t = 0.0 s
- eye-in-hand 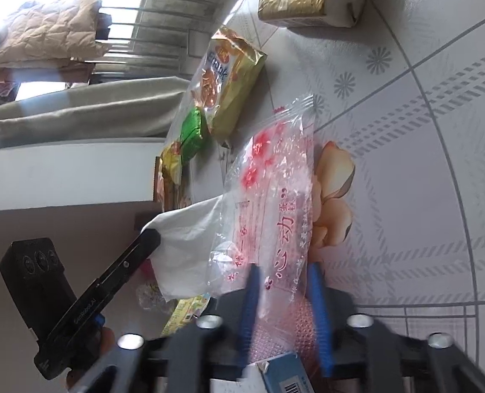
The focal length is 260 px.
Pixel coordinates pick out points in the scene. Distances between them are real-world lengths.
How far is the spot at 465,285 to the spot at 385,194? 5.7 cm
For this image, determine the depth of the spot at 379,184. 11.2 cm
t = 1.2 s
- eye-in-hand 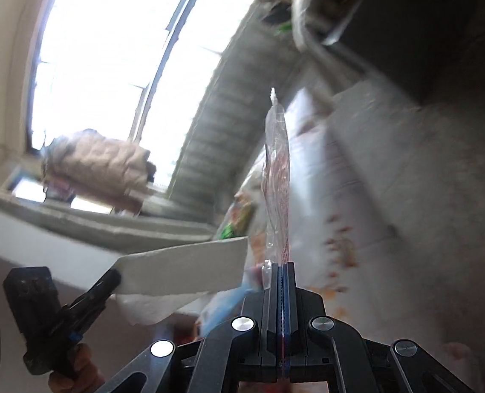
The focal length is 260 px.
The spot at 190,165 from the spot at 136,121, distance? 68.2 cm
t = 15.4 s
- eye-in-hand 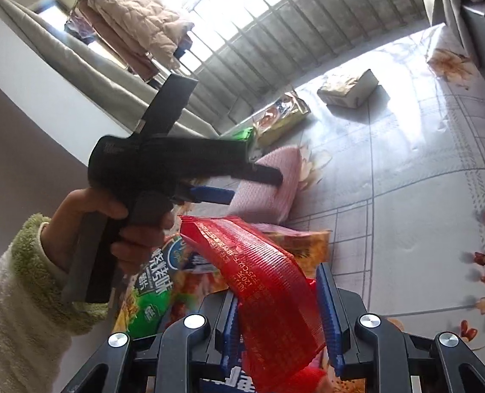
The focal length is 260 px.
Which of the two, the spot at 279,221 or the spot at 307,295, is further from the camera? The spot at 279,221
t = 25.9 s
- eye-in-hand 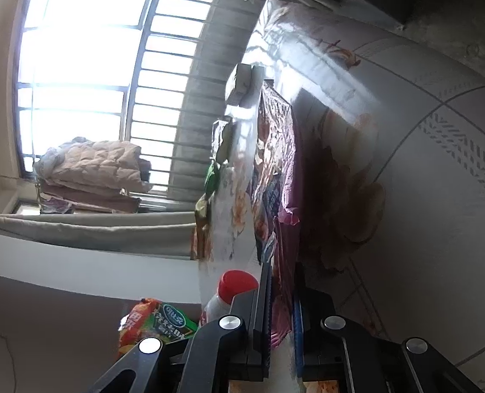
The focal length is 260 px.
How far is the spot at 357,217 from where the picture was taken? 13.5 cm
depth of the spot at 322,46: 19.6 cm
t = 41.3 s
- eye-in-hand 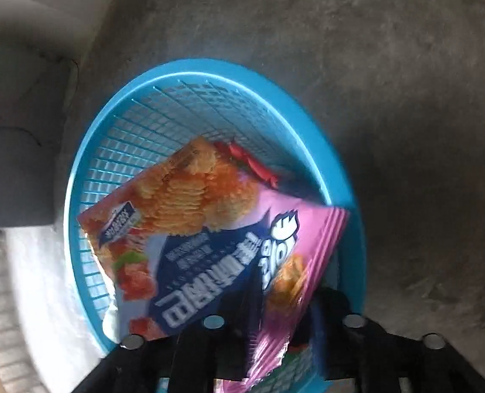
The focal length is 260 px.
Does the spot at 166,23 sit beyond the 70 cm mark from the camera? No
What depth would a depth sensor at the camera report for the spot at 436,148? 21.7 cm
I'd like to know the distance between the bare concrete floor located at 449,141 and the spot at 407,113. 5.6 cm
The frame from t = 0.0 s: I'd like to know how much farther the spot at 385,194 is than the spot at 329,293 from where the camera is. 2.4 cm
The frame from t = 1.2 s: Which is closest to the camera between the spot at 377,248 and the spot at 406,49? The spot at 377,248
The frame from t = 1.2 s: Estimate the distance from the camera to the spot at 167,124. 219.6 cm
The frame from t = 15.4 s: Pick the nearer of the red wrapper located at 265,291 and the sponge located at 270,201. The red wrapper
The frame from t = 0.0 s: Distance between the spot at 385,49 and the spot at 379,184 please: 6.9 cm
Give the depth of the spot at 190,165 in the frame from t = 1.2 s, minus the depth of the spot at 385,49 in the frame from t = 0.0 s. 238.1 cm
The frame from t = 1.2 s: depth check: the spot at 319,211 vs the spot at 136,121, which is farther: The spot at 136,121
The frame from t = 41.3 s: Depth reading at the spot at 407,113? 23.3 cm
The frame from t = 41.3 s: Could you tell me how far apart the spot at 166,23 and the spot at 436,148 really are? 53.8 cm
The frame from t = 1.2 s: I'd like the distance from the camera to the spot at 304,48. 82.8 cm
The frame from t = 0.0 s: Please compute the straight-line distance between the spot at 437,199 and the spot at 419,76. 5.5 cm
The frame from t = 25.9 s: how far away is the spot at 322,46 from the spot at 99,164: 185.5 cm
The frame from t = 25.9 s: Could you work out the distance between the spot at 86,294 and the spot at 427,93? 143.3 cm
